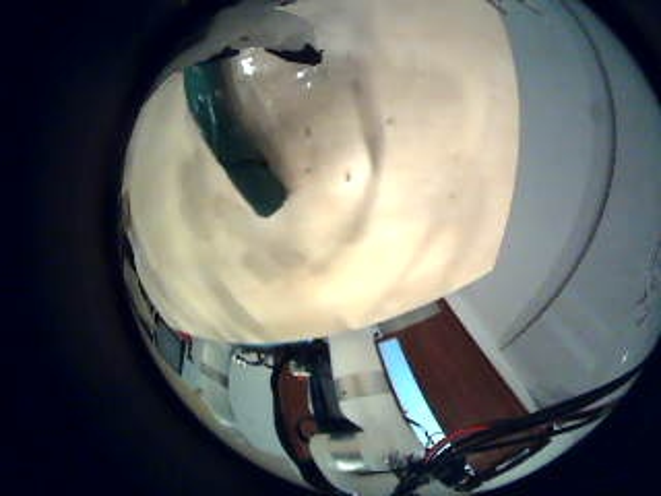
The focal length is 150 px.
Point (416,108) lies at roughly 12.6 centimeters from the camera.
Looking through the camera, point (271,251) is about 13.3 centimeters away.
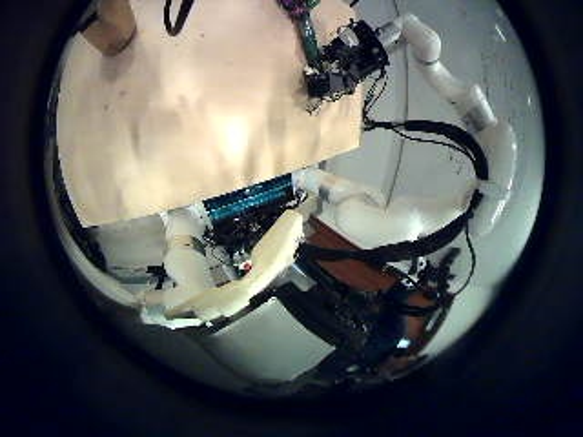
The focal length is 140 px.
Point (323,206) lies at roughly 173.8 centimeters from the camera.
Looking through the camera, point (410,117) is about 79.0 centimeters away.
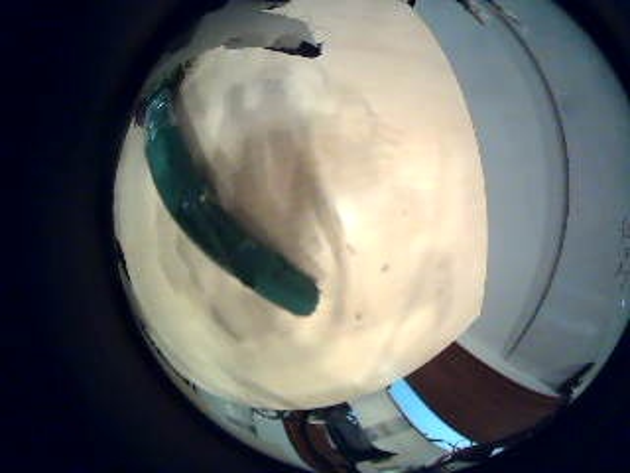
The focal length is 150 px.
Point (343,276) lies at roughly 12.6 centimeters from the camera.
Looking through the camera, point (270,255) is about 8.7 centimeters away.
